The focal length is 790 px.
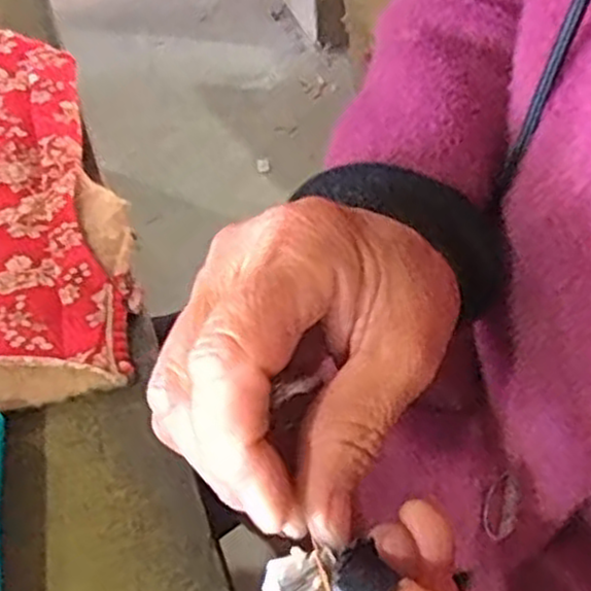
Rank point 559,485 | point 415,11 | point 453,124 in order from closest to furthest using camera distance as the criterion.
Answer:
point 559,485 < point 453,124 < point 415,11

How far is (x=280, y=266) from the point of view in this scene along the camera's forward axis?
0.216 meters

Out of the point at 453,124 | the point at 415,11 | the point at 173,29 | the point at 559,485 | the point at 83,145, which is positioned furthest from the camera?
the point at 173,29

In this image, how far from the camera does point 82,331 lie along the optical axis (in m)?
0.324

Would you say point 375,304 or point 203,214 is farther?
point 203,214

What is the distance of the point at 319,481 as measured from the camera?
0.218 m

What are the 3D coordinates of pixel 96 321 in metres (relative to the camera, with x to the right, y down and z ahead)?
(-0.080, 0.011, 0.326)

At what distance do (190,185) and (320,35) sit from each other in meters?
0.403

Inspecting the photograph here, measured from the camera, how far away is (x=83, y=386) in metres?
0.314

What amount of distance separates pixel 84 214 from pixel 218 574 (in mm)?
168

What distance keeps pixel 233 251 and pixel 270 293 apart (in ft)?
0.097

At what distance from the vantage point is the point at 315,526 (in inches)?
8.48

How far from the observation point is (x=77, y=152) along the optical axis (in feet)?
1.233

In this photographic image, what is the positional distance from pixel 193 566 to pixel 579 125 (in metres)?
0.198

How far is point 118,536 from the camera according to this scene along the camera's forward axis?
11.27 inches

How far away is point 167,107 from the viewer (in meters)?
1.354

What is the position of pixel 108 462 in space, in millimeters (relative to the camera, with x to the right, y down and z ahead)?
(-70, 63, 303)

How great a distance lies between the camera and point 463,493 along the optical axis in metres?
0.345

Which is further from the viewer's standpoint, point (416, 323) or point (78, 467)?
point (78, 467)

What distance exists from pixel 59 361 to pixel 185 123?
3.517ft

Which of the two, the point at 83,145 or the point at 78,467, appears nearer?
the point at 78,467

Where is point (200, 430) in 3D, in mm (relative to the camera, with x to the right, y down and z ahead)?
(-25, 36, 210)

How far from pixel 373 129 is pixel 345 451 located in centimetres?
14.2
